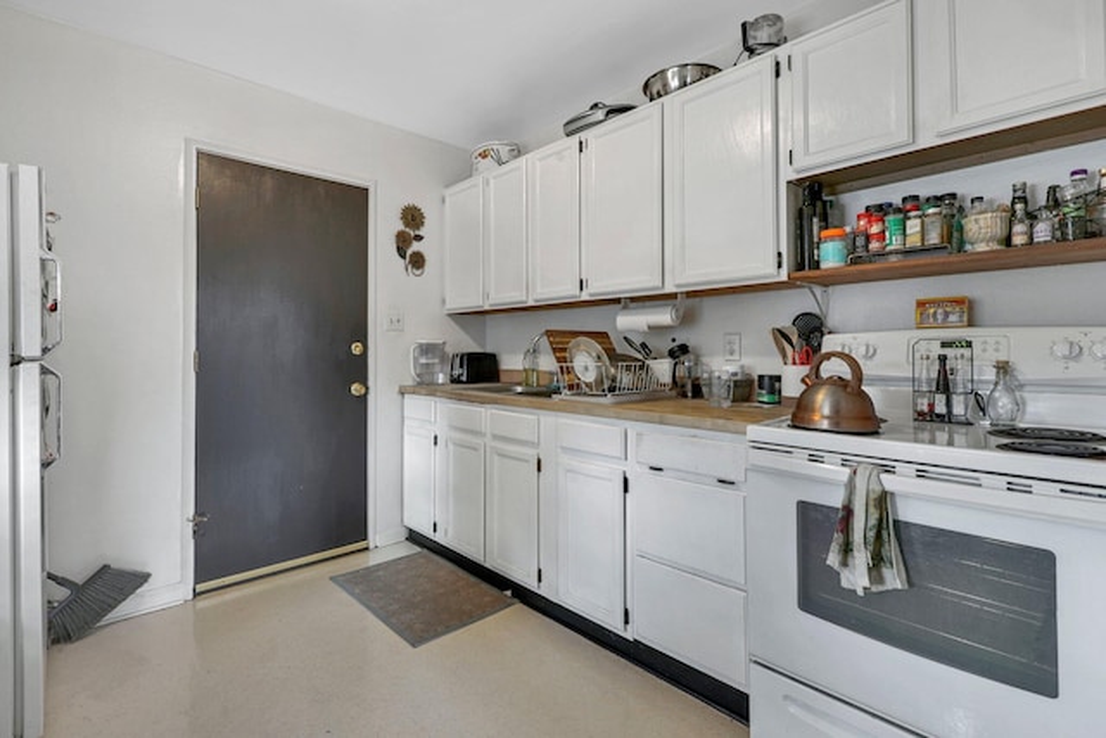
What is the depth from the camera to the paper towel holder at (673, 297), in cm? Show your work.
Edge pixels: (620, 304), (686, 301)
Physical size across the line of sight ≈ 29.3 cm
Size in the image = √((686 − 620)² + (304 − 301)²) = 66 px
Focal length ≈ 520 px
Depth = focal length × physical size ÷ size in the image = 520 × 29.3 ÷ 66 = 230.8 cm
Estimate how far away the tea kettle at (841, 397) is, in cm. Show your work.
Edge pixels: (790, 421), (881, 421)
Physical size across the line of sight ≈ 23.2 cm
Size in the image = 881 − 790 = 91 px
Depth = focal length × physical size ÷ size in the image = 520 × 23.2 ÷ 91 = 132.6 cm
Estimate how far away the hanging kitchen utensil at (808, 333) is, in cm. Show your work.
Edge pixels: (814, 312), (814, 355)
Physical size across the line of sight ≈ 16.4 cm
Size in the image = 355 − 312 = 43 px
Depth = focal length × physical size ÷ size in the image = 520 × 16.4 ÷ 43 = 198.3 cm
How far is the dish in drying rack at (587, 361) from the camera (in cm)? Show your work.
Edge pixels: (577, 337), (602, 390)
Physical size across the line of sight ≈ 25.0 cm
Size in the image = √((602 − 577)² + (390 − 337)²) = 59 px
Depth = focal length × physical size ÷ size in the image = 520 × 25.0 ÷ 59 = 220.3 cm
